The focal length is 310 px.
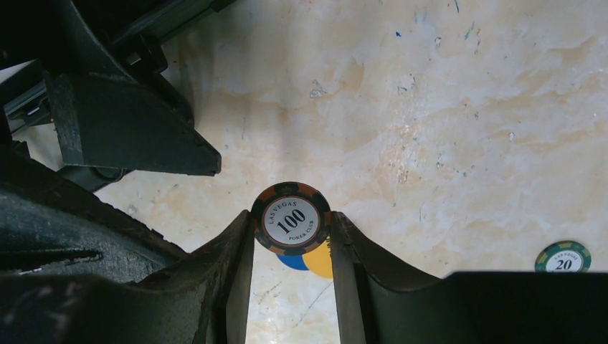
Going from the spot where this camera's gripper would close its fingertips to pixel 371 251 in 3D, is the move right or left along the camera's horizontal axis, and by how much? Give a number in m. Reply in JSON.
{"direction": "right", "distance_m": 0.024}

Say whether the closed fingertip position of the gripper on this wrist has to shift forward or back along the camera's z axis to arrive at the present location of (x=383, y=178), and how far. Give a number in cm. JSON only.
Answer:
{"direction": "forward", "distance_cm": 7.9}

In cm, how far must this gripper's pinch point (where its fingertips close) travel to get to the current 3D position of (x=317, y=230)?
1.3

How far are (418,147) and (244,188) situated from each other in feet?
0.43

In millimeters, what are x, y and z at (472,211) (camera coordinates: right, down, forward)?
(127, 29, 233)

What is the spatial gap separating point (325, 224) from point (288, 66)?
0.369 feet

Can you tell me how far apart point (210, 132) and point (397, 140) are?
133 mm

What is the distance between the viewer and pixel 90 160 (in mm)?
155

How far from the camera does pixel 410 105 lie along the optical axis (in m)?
0.21

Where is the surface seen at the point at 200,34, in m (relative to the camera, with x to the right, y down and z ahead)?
(-0.068, -0.091, 0.201)

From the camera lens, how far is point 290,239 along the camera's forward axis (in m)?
0.15

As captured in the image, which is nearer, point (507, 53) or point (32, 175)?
point (32, 175)

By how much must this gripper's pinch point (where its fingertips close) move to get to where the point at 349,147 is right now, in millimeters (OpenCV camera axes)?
(36, -39, 72)

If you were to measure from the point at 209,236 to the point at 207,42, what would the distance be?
0.477ft

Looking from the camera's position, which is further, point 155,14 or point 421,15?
point 421,15

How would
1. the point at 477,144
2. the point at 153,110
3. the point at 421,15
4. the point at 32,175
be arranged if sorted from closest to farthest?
the point at 32,175, the point at 153,110, the point at 421,15, the point at 477,144

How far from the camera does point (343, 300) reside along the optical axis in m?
0.10

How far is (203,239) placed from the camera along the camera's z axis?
0.25m

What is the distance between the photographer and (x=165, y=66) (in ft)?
0.57

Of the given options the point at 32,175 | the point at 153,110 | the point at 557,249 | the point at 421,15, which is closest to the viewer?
the point at 32,175

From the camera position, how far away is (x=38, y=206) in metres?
0.07

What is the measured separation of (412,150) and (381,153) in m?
0.02

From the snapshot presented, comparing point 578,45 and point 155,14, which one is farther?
point 578,45

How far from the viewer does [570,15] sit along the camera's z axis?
0.19m

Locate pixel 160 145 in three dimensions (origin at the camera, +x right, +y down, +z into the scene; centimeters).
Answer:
(-7.3, -1.4, 15.8)

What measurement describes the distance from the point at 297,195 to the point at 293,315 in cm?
17.3

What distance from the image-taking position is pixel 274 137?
0.726 ft
